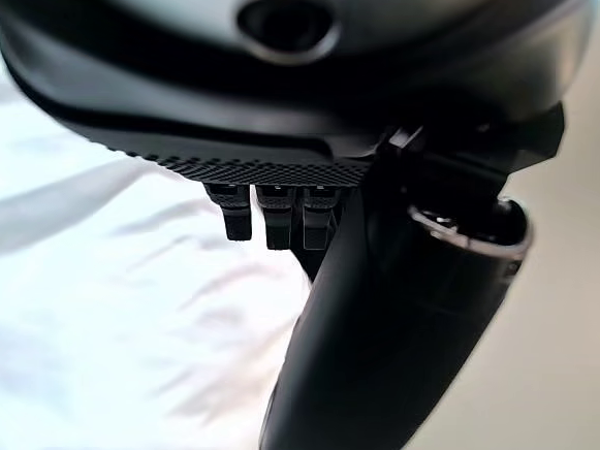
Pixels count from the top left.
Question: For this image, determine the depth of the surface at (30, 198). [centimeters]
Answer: roughly 17.9 centimeters

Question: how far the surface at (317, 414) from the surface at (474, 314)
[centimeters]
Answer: roughly 4.6 centimeters

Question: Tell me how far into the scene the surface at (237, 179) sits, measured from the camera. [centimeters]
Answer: roughly 8.7 centimeters

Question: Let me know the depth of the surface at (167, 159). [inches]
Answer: roughly 2.9 inches

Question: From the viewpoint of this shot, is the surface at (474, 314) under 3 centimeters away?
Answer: no

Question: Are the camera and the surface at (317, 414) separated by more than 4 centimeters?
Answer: yes

